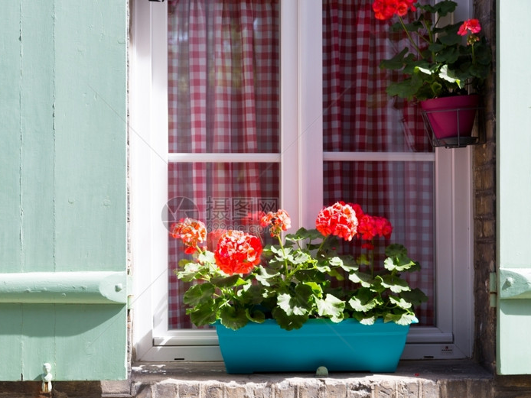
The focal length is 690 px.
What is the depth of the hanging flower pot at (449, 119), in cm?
232.4
